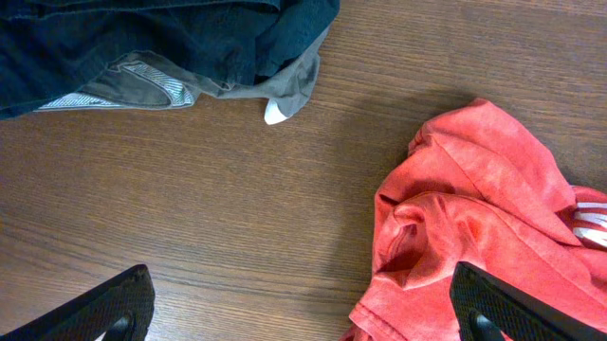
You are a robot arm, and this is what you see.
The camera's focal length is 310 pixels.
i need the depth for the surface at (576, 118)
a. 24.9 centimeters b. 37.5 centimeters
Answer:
a. 24.9 centimeters
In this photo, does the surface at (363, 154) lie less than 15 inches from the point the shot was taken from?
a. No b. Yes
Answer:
b. Yes
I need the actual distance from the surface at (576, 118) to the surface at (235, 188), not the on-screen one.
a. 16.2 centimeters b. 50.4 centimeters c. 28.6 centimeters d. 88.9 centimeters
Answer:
c. 28.6 centimeters
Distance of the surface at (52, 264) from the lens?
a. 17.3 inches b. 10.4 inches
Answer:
b. 10.4 inches
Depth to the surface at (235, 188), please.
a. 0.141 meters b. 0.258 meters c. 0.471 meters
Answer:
b. 0.258 meters
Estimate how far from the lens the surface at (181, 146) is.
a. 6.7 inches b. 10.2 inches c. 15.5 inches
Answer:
b. 10.2 inches
